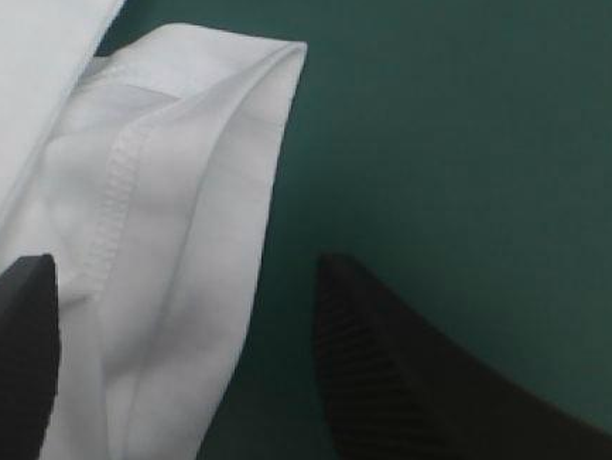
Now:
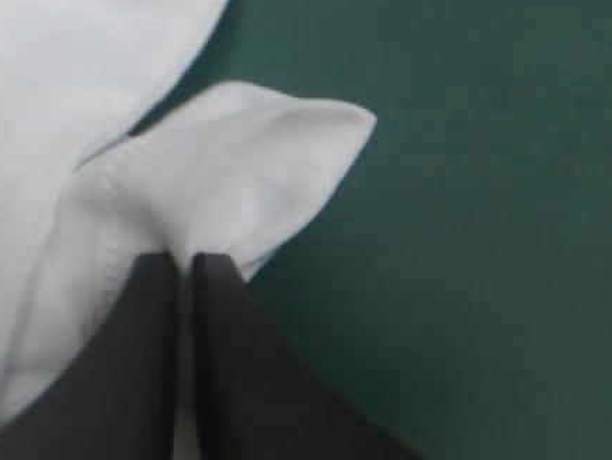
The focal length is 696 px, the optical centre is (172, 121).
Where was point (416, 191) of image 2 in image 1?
[366, 50]
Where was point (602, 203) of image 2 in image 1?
[564, 33]
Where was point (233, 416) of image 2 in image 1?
on the gripper
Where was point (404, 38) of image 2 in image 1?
out of view
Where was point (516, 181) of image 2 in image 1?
[470, 24]
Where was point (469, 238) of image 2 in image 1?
[426, 90]
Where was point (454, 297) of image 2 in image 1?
[416, 152]
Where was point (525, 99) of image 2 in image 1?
out of view
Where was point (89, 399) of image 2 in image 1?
on the gripper
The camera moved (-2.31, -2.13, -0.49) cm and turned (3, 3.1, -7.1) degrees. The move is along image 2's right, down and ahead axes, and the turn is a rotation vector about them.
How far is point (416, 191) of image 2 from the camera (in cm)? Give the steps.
Same point in image 1: (366, 50)
Lens distortion: small
Without the rotation = (366, 50) rotated by (-3, -3.1, 7.1) degrees = (330, 109)
Parallax in x = 330 − 416 = -86 px
Pixels from centre = 330 − 172 = 158 px
Depth = (focal length × move right − pixels from centre × move ahead) ÷ parallax = (696 × (-2.31) − 158 × (-0.49)) ÷ (-86) = (-1607.76 − (-77.42)) ÷ (-86) = -1530.34 ÷ (-86) = 17.8 cm
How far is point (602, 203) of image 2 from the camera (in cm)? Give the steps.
Same point in image 1: (564, 33)
Lens distortion: small
Without the rotation = (564, 33) rotated by (-3, -3.1, 7.1) degrees = (520, 117)
Parallax in y = 117 − 203 = -86 px
Pixels from centre = 117 − 121 = -4 px
Depth = (focal length × move down − pixels from centre × move ahead) ÷ parallax = (696 × (-2.13) − (-4) × (-0.49)) ÷ (-86) = (-1482.48 − 1.96) ÷ (-86) = -1484.44 ÷ (-86) = 17.3 cm
